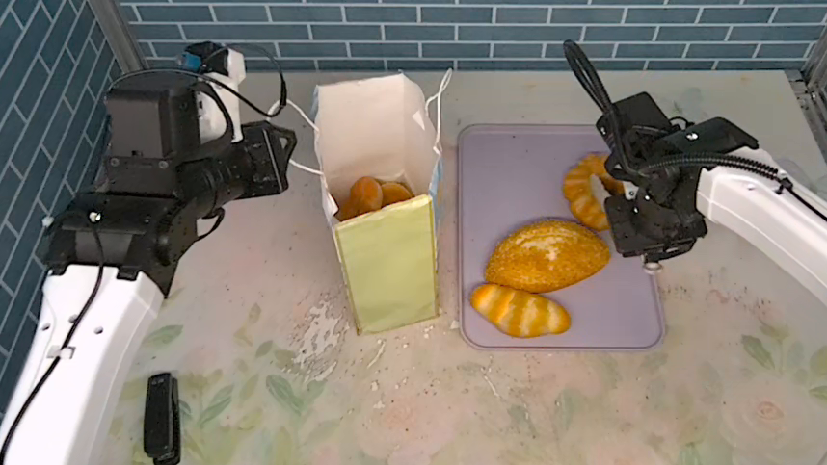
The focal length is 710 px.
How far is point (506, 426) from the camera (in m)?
0.86
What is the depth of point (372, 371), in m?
0.91
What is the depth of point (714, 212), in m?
0.61
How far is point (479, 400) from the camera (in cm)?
88.4
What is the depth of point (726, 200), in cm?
60.2
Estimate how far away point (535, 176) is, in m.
1.09
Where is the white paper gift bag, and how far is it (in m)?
(385, 126), 0.940 m
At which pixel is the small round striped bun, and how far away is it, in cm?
(373, 193), 98.1 cm
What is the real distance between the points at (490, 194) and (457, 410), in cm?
32.0
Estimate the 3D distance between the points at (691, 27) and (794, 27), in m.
0.18
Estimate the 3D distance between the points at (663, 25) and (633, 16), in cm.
5.8
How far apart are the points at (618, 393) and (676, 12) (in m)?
0.63
